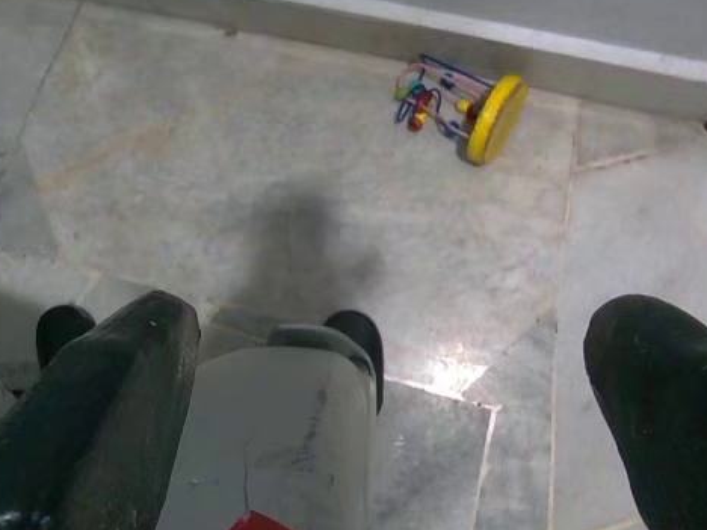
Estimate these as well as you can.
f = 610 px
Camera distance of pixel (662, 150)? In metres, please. Roughly 0.630 m from the viewpoint.
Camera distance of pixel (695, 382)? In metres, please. Roughly 0.072 m from the viewpoint.
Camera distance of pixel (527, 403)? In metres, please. Roughly 0.616 m from the viewpoint.
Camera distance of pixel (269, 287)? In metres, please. Roughly 0.641 m from the viewpoint.
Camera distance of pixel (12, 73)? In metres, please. Roughly 0.681 m from the viewpoint.
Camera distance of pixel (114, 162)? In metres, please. Roughly 0.664 m from the viewpoint.
